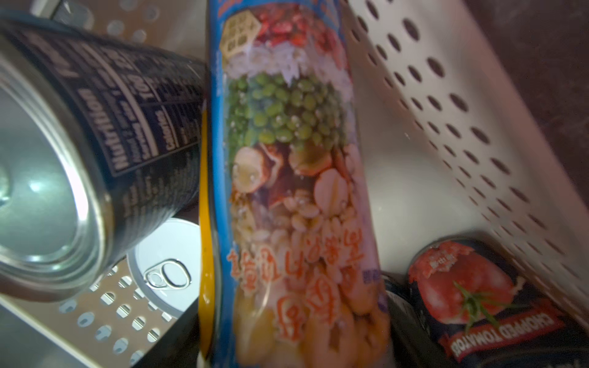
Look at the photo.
Query: Tell me how far into the scene the dark can @ (471, 293) sits, measured from the camera. No need to be exact. Don't use digits.
Result: Twelve centimetres.
Query: Estimate depth: the spot at pixel (532, 283). No need to be exact. Don't use digits.
Result: Twelve centimetres.
Query: Can you tell me which is farther away, the spot at pixel (223, 239) or the spot at pixel (148, 260)?
Result: The spot at pixel (148, 260).
Query: So how far is the spot at pixel (82, 228) from the dark can @ (471, 293)? No need to be exact. Don't use digits.
Result: Eighteen centimetres.
